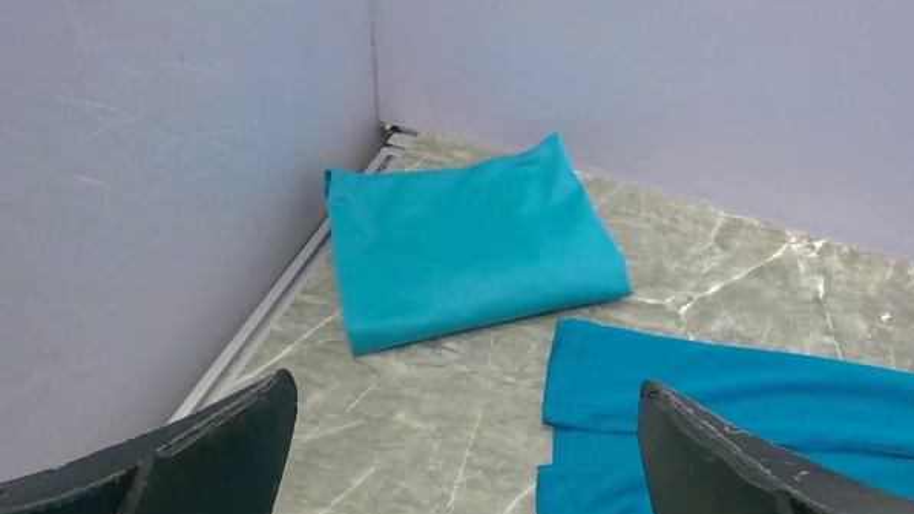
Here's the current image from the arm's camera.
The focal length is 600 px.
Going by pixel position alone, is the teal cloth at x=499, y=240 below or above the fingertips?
In the image, the teal cloth at x=499, y=240 is above the fingertips.
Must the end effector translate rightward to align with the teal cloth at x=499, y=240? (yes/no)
yes
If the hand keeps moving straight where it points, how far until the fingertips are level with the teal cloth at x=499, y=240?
0.315 meters along the approach axis.
